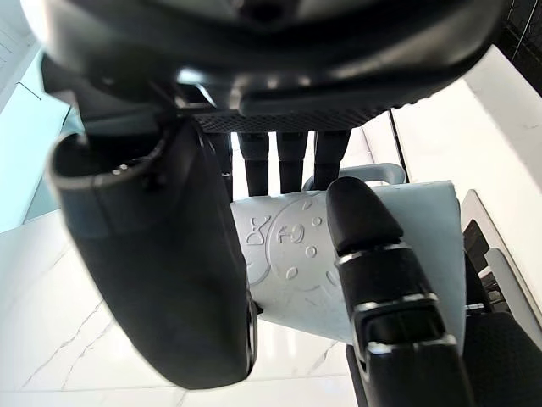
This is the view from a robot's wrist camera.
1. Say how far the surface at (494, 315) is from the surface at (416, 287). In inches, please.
2.5in
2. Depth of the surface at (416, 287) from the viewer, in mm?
69mm
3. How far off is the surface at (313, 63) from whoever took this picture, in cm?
4.8cm
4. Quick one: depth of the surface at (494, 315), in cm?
10.1cm
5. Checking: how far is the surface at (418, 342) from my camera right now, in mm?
63mm
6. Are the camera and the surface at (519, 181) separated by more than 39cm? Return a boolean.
false
